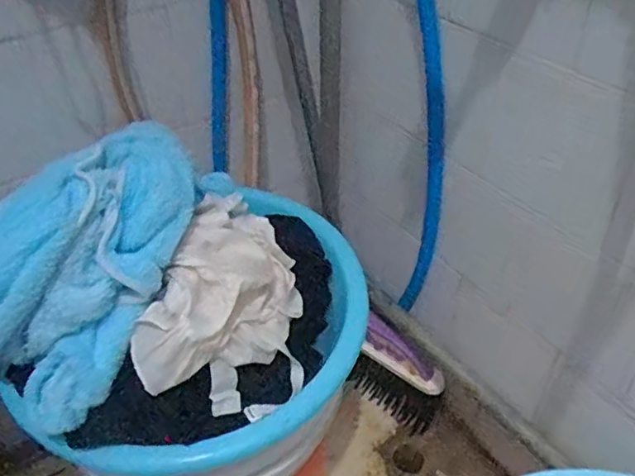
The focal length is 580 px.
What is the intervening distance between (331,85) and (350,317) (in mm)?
354

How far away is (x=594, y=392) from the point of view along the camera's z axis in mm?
606

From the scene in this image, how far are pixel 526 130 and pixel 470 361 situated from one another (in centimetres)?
33.0

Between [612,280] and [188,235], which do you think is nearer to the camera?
[188,235]

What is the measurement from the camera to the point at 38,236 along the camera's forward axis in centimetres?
40.0

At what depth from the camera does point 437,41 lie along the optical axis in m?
0.59

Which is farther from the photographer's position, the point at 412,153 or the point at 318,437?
the point at 412,153

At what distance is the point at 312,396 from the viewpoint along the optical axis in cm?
48.0

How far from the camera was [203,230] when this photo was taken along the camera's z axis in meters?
0.50

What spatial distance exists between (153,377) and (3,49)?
1.248 feet

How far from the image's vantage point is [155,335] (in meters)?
0.43

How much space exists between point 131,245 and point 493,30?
14.80 inches

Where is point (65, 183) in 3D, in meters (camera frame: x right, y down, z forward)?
(-0.188, -0.041, 0.430)

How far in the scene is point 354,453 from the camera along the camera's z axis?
2.852 ft

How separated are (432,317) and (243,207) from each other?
13.98 inches

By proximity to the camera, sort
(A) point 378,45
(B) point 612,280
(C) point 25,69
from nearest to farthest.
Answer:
1. (B) point 612,280
2. (C) point 25,69
3. (A) point 378,45

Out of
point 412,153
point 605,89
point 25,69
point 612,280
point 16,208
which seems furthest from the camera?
point 412,153

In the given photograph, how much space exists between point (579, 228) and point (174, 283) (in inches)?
14.97

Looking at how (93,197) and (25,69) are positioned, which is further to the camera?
(25,69)

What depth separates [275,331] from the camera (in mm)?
509

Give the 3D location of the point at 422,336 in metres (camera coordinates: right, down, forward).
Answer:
(0.150, 0.141, 0.823)

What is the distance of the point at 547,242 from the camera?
59.0 centimetres

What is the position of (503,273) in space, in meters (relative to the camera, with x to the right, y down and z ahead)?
(0.215, 0.041, 0.666)
